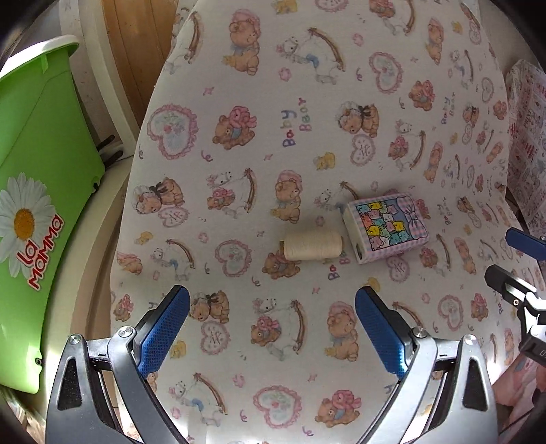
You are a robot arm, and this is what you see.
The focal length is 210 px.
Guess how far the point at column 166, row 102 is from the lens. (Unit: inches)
3.8 inches.
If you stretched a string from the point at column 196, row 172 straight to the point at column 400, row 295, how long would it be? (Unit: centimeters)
18.9 centimeters.
